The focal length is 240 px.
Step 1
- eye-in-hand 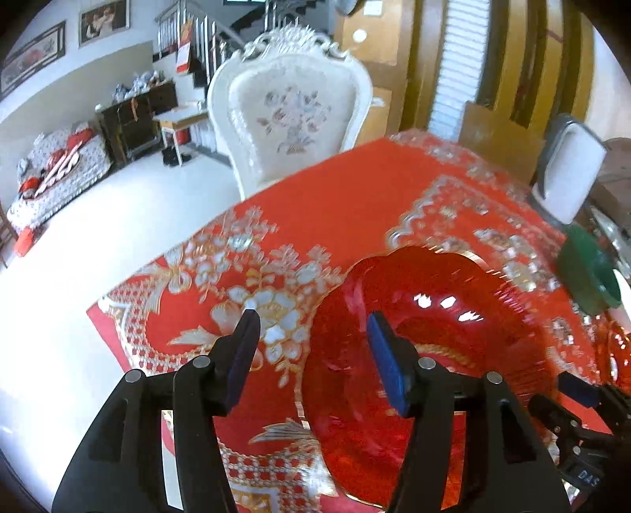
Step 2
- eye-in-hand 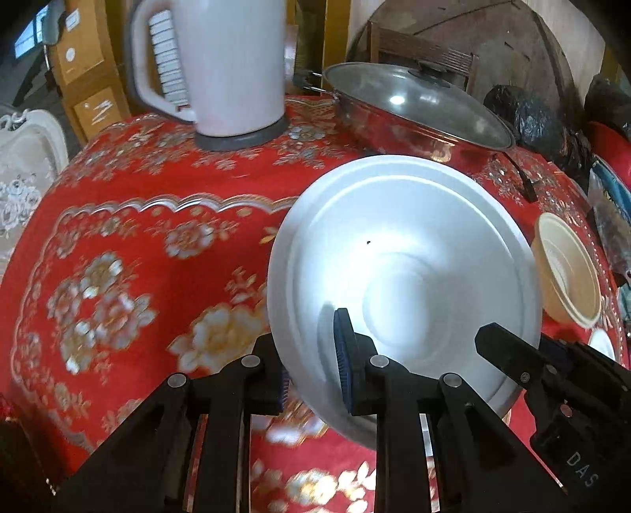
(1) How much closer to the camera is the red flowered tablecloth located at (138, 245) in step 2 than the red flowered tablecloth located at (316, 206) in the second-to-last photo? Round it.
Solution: 10 cm
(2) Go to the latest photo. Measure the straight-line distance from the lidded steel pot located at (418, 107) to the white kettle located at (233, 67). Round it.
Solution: 27 cm
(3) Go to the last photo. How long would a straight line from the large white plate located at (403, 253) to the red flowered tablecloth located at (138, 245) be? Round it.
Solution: 23 cm
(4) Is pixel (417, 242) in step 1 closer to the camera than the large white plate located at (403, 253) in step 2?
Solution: no
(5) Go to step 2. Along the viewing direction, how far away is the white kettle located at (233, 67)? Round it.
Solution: 19 cm
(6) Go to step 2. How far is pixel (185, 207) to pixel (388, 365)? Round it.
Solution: 23 cm
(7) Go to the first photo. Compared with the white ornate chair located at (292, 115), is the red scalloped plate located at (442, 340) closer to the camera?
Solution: yes
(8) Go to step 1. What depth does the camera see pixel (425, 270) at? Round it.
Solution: 18 cm
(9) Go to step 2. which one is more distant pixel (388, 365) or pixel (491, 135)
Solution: pixel (491, 135)
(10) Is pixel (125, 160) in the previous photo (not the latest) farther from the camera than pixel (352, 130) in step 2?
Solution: yes
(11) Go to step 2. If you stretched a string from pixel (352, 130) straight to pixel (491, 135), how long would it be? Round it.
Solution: 20 cm
